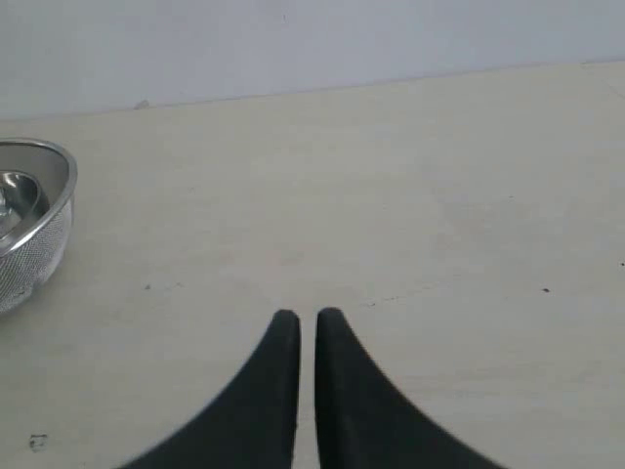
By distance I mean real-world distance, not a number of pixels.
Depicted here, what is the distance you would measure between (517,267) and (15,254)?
1.179 feet

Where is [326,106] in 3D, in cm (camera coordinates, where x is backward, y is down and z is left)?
(-64.6, -14.3, -2.1)

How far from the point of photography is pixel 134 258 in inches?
16.58

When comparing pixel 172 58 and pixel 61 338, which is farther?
pixel 172 58

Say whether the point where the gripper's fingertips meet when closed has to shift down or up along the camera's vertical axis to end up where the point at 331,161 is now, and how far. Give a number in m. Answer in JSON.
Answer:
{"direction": "up", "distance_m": 0.087}

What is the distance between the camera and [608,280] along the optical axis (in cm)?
35.3

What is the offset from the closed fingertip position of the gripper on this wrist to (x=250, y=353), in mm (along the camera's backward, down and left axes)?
(-210, 64, 41)

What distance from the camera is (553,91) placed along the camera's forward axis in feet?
2.03

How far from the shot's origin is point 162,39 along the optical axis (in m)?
0.61

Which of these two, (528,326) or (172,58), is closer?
(528,326)

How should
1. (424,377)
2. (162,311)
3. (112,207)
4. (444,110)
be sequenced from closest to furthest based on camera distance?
(424,377), (162,311), (112,207), (444,110)

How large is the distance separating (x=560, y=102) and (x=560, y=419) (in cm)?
43.6

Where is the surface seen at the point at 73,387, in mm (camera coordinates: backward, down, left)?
(-321, 115, 157)

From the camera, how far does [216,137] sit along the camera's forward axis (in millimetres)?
596

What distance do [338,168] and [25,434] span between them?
34.8 centimetres

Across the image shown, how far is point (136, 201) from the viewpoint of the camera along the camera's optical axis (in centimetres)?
49.3

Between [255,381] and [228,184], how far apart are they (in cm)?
43.5

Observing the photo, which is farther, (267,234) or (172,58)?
(172,58)

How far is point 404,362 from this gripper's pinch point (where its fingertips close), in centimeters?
21.2

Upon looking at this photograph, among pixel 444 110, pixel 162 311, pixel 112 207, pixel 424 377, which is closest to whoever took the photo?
pixel 424 377

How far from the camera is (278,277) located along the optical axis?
0.39 m

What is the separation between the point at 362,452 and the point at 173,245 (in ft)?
1.28

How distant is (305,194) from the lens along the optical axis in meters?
0.48

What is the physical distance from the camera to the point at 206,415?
72mm

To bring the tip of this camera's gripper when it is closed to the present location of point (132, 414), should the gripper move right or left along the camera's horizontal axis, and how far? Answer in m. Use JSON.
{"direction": "left", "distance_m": 0.110}

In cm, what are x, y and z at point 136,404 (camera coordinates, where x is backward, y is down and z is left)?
(-30.6, 12.1, 11.0)

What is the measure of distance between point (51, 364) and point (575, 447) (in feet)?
1.09
